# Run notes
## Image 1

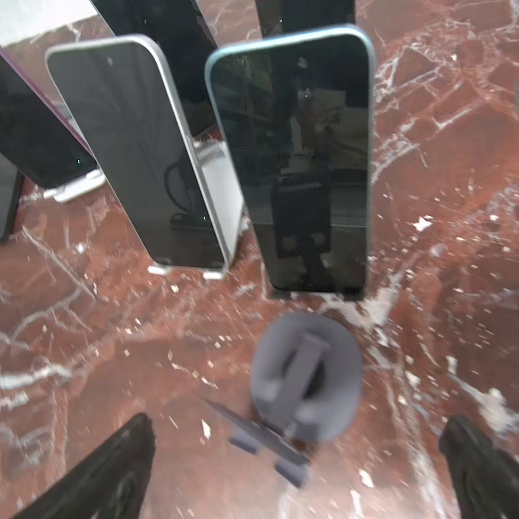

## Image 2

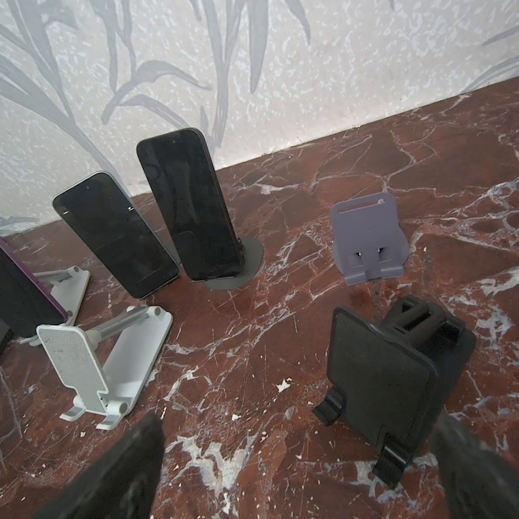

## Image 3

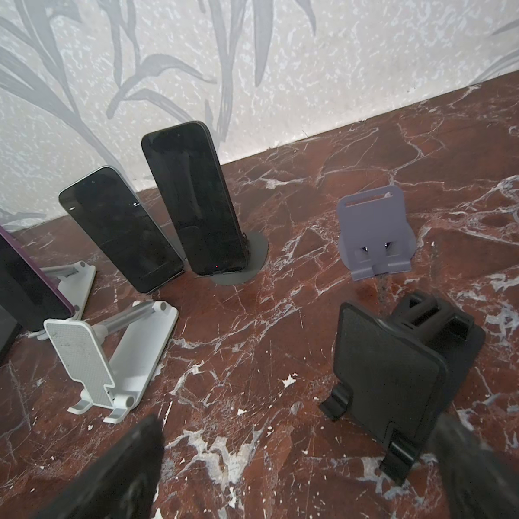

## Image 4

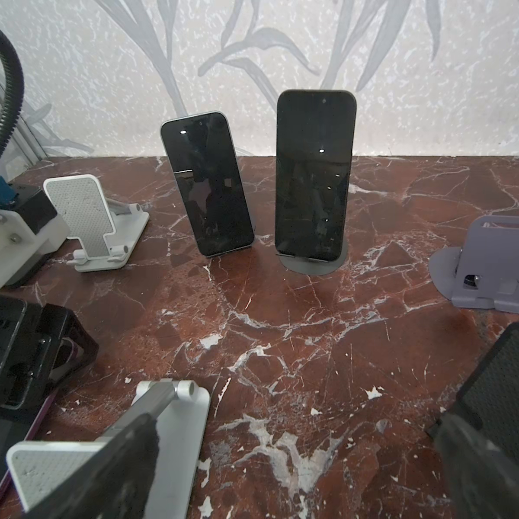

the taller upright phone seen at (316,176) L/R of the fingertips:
right
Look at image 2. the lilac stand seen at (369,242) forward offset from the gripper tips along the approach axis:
19.4cm
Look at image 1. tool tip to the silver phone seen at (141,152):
17.0cm
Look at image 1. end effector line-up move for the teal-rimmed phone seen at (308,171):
right 0.9cm, then up 5.9cm
